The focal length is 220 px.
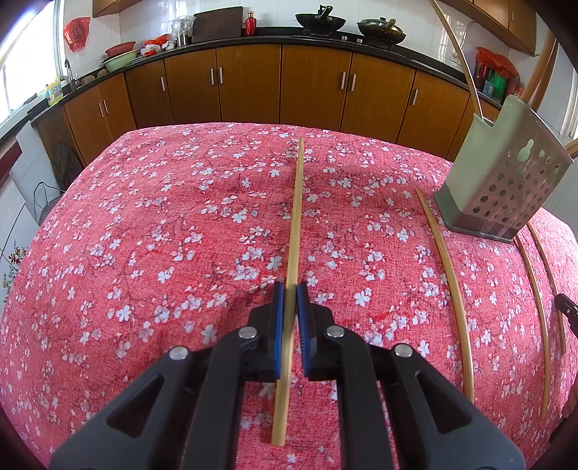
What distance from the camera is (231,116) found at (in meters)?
1.217

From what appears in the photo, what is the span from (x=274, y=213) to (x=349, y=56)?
1.200 metres

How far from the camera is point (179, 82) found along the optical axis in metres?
1.021

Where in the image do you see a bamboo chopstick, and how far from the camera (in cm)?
[296,217], 16.0 cm

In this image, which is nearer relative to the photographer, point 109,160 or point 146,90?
point 109,160

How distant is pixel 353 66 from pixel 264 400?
1.322 metres

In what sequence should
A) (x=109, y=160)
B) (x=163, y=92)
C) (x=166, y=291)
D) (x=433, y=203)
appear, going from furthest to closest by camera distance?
1. (x=163, y=92)
2. (x=109, y=160)
3. (x=433, y=203)
4. (x=166, y=291)

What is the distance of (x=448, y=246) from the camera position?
0.513ft

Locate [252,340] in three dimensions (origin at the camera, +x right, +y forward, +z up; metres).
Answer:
(-0.012, 0.070, -0.036)

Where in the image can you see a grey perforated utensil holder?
(506, 188)

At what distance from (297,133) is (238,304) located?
217 mm

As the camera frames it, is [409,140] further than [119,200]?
Yes

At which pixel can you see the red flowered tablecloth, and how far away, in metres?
(145, 235), 0.146 metres

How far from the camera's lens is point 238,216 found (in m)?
0.162

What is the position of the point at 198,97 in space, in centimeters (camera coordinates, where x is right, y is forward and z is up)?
(-55.6, 111.1, 86.6)

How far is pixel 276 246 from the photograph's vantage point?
0.483 feet

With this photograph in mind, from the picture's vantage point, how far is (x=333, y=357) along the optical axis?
0.066 meters

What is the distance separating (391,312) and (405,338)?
0.019m

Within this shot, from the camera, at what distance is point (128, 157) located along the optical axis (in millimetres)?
219

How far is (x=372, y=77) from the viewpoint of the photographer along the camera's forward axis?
91.7 centimetres
